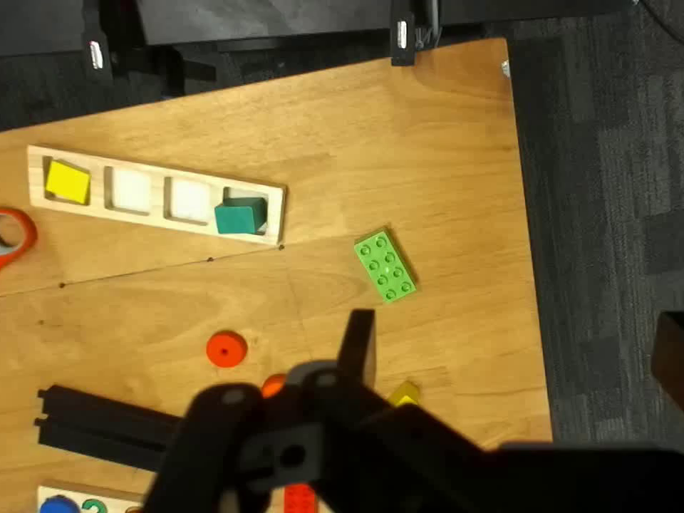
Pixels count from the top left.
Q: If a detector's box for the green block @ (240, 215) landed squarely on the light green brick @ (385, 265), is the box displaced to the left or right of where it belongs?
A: Right.
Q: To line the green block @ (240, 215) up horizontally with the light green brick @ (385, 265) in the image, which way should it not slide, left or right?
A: Left.
